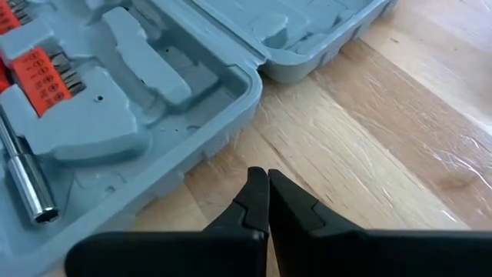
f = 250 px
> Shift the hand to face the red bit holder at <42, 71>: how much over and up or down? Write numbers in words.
left twelve centimetres, up four centimetres
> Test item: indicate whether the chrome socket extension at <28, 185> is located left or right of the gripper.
left
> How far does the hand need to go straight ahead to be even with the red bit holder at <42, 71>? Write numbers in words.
four centimetres
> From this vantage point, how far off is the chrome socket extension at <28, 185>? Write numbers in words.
ten centimetres
